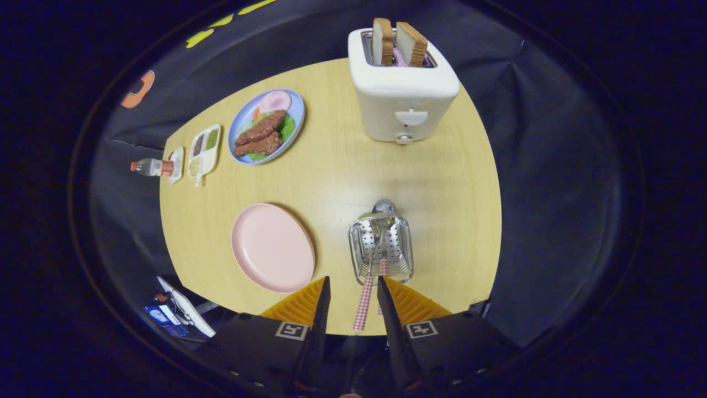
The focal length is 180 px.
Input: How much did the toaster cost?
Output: The photo can't tell that.
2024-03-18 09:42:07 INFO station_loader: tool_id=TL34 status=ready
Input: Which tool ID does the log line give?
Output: The log line gives the tool ID as TL34.
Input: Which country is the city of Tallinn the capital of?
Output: Tallinn is the capital of Estonia.
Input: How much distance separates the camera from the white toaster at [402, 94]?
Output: 6 in
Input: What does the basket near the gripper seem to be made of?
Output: Metal, probably wire.
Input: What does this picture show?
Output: A gripper reaches over a light wooden table that holds a toaster with bread in it, an empty pink plate, a plate of food, and a metal basket with utensils.
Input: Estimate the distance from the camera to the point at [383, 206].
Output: 12 in
